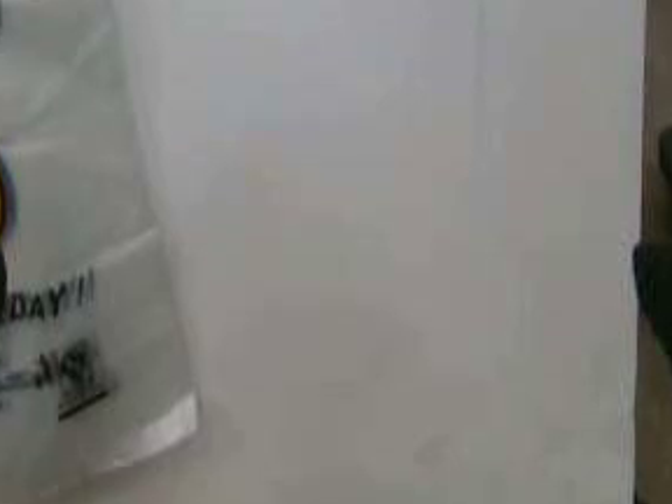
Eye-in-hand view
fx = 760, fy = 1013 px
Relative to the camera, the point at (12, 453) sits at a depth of 20.6 in.
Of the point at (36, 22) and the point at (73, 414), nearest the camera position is the point at (36, 22).
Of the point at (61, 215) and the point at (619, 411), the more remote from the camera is the point at (619, 411).
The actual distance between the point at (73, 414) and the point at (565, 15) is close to 15.9 in.
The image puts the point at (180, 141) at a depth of 20.0 in.
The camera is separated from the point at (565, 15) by 21.3 in.
